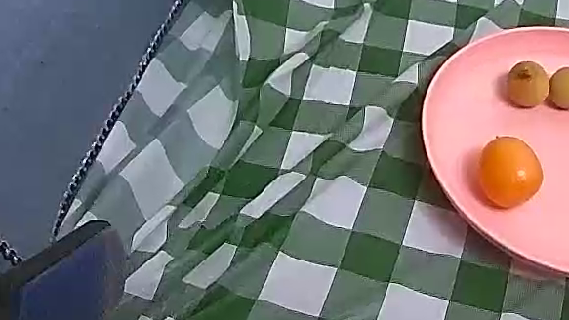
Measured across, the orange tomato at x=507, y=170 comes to 35 mm.
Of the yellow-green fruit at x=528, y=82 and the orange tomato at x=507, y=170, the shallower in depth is the orange tomato.
